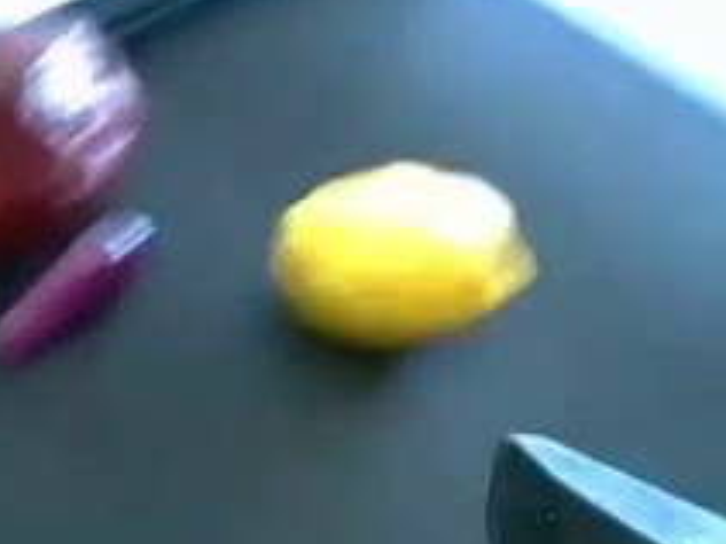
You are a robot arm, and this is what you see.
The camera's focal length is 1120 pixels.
Is pixel <693, 142> nearer the camera than pixel <180, 294>, or is it the reverse?
Answer:
Pixel <180, 294>.
what is distance of pixel <87, 383> to the camera
In centimetres, please. Roughly is fine.
Answer:
~34 centimetres.
Any idea how far pixel <87, 383> is from pixel <387, 122> in centimetres? Roughly is fine.
Answer:
~17 centimetres.
Would you say pixel <235, 511> is behind pixel <387, 122>, depth-wise, from the camera's view? Reply YES or NO.
Answer:
NO.
Camera-to-pixel <455, 294> range in centimetres? Roughly is fine.
Answer:
~35 centimetres.
I'm checking: pixel <32, 105> further than 10 centimetres from the camera? Reply YES or NO.
Answer:
YES.
What's the distance between pixel <180, 294> and pixel <32, 105> in centimetres? Roughly is fine.
Answer:
~9 centimetres.
